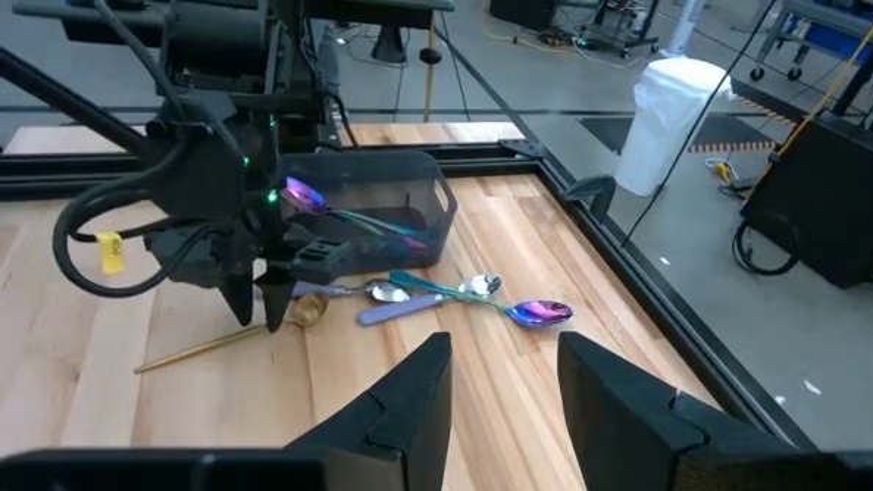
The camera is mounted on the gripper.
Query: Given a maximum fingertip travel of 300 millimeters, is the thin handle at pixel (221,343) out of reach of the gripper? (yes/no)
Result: yes
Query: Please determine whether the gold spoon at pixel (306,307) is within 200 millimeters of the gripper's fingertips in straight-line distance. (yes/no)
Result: no
